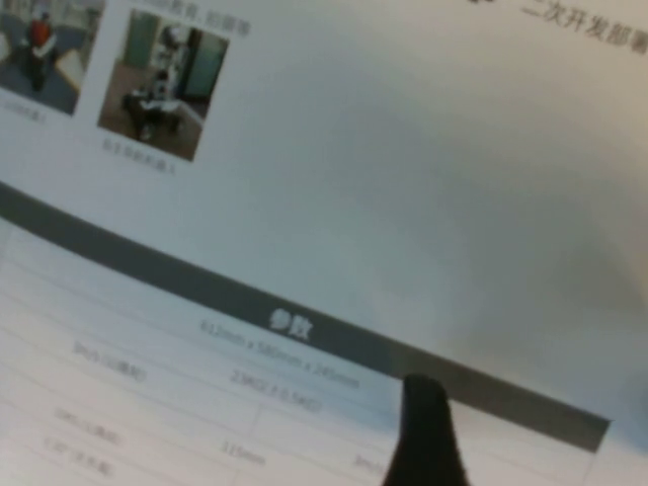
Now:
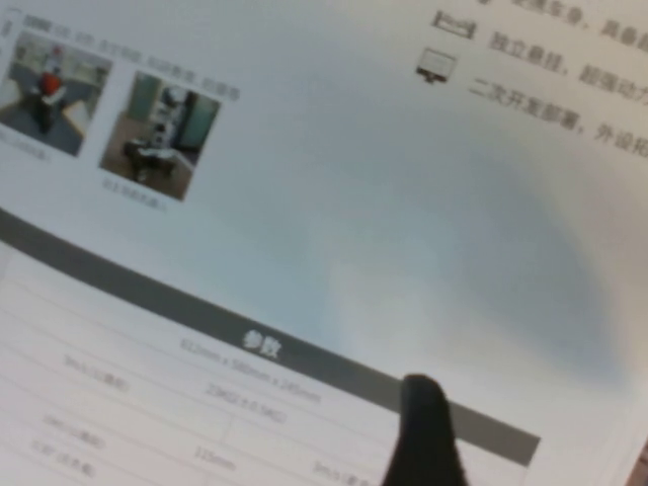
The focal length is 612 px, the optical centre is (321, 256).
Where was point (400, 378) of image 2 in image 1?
[447, 358]
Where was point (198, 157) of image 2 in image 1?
[208, 108]
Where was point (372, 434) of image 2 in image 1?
hidden
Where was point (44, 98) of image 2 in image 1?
[34, 51]
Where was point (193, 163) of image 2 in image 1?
[202, 115]
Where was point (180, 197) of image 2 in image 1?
[190, 157]
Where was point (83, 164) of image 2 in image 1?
[80, 124]
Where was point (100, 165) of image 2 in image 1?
[99, 124]
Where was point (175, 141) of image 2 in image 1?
[180, 90]
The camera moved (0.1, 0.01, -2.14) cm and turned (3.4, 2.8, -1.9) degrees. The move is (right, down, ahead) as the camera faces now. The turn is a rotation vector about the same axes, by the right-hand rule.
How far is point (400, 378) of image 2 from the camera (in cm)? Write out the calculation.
Match in image 1: (447, 358)
Lens distortion: small
Corrected for the turn = (447, 358) rotated by (-3.4, -2.8, 1.9) degrees = (413, 398)
Disparity in y = 398 − 378 = 20 px
Pixels from centre = 398 − 256 = 142 px
Depth = (focal length × move down − pixels from centre × move ahead) ÷ disparity = (612 × 0.01 − 142 × (-2.14)) ÷ 20 = (6.12 − (-303.88)) ÷ 20 = 310 ÷ 20 = 15.5 cm
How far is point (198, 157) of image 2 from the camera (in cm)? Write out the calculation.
Match in image 1: (208, 108)
Lens distortion: small
Corrected for the turn = (208, 108) rotated by (-3.4, -2.8, 1.9) degrees = (183, 141)
Disparity in y = 141 − 157 = -16 px
Pixels from centre = 141 − 256 = -115 px
Depth = (focal length × move down − pixels from centre × move ahead) ÷ disparity = (612 × 0.01 − (-115) × (-2.14)) ÷ (-16) = (6.12 − 246.1) ÷ (-16) = -239.98 ÷ (-16) = 15.0 cm
